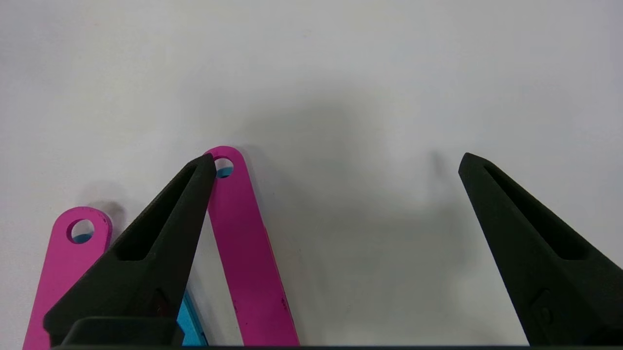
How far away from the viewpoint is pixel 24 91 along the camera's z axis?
0.140 meters

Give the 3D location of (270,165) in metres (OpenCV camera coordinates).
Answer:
(-0.020, -0.007, 0.147)

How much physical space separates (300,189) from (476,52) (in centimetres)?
12.7

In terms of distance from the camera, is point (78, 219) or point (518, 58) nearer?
point (78, 219)

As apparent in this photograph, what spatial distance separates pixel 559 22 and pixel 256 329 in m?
0.238

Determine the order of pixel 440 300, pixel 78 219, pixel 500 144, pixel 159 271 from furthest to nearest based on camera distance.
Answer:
1. pixel 500 144
2. pixel 440 300
3. pixel 78 219
4. pixel 159 271

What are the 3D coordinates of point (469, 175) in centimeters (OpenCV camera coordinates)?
(5.9, -0.2, 11.9)

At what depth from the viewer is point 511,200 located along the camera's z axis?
100 mm

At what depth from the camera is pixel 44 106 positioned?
0.140 metres

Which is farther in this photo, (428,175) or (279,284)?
(428,175)

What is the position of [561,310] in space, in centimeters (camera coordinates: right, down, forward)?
(5.8, 3.1, 7.3)

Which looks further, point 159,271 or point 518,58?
point 518,58

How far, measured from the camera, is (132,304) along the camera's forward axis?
0.067 m

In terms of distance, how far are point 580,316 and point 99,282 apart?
0.347 feet

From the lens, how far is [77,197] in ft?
0.438

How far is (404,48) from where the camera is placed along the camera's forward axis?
0.171m

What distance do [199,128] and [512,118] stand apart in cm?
16.2

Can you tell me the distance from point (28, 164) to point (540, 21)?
0.908 ft

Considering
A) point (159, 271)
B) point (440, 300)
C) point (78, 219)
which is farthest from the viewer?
point (440, 300)

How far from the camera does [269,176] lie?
0.479 feet

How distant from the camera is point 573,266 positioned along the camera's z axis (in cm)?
7.4

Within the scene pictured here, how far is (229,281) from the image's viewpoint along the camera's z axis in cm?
12.4

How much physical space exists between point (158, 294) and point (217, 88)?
104 millimetres
